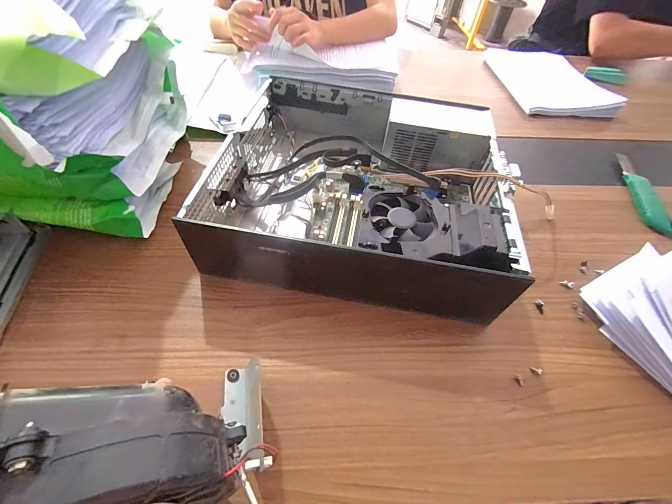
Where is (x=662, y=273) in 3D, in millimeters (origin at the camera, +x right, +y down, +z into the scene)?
(415, 28, 394)

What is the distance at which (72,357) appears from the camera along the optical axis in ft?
1.09

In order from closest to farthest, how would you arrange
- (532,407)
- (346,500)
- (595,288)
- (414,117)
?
(346,500)
(532,407)
(595,288)
(414,117)

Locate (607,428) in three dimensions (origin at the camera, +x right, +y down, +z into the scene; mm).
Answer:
(281, 183, 322)

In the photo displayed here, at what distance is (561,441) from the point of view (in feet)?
1.01

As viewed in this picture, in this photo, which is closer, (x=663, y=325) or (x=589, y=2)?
(x=663, y=325)

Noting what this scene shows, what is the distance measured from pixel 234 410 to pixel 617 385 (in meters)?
0.42

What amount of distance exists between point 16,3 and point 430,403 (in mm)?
561

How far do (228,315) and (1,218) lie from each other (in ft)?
0.93

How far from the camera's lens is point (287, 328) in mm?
360

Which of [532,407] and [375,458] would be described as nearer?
[375,458]

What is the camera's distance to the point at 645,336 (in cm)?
33.8

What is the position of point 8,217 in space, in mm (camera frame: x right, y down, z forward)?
(-386, -41, 365)

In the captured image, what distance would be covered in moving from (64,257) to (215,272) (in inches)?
7.66

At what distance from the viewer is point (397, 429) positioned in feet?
1.00

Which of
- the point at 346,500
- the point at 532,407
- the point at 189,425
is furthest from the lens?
the point at 532,407

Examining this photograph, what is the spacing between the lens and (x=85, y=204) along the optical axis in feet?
1.25

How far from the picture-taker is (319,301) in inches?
15.13

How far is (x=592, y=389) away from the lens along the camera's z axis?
343 mm

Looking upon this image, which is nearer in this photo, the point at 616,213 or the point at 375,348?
the point at 375,348

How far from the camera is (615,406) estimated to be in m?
0.34

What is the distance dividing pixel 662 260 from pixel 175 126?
72.6 cm

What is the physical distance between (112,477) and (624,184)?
802 millimetres
